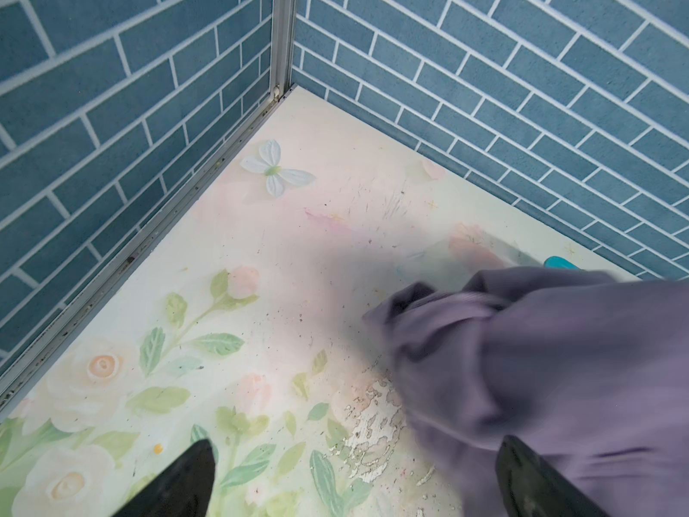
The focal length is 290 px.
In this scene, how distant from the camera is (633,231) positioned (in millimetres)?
592

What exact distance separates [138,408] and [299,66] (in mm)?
600

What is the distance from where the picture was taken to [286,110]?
56.0 cm

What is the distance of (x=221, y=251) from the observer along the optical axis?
392 mm

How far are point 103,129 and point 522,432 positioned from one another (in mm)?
445

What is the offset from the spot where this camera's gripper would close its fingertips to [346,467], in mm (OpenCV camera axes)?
(-1, 160, 217)

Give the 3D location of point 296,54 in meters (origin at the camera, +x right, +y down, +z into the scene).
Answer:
(-0.092, -0.365, 0.591)

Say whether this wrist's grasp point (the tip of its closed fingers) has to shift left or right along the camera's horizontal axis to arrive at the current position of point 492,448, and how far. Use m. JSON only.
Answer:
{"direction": "right", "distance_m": 0.098}

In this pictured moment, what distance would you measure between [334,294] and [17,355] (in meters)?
0.342

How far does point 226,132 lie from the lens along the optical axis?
1.737 ft

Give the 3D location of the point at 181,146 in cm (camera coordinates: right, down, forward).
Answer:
(-23.2, -14.6, 43.3)

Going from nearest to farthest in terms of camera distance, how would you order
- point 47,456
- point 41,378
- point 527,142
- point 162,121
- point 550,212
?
1. point 47,456
2. point 41,378
3. point 162,121
4. point 527,142
5. point 550,212

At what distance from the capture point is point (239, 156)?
47.8 centimetres

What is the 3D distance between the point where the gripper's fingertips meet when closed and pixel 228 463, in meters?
0.266

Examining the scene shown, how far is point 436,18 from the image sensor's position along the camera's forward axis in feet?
1.558

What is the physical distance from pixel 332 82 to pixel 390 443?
602 millimetres

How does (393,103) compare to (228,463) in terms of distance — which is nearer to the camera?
(228,463)

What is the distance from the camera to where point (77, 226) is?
1.063 feet

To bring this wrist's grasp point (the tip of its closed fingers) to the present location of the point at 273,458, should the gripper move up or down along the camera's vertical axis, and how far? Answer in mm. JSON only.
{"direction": "down", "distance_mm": 140}

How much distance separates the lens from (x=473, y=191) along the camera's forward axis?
1.986 feet

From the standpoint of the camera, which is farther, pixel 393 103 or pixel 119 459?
pixel 393 103

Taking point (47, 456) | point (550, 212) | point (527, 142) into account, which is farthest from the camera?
point (550, 212)

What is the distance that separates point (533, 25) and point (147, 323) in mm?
641

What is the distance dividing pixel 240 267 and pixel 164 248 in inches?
3.69

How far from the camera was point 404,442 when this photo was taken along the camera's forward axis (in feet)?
1.101

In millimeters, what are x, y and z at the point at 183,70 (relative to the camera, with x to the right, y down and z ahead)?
(-202, -218, 389)
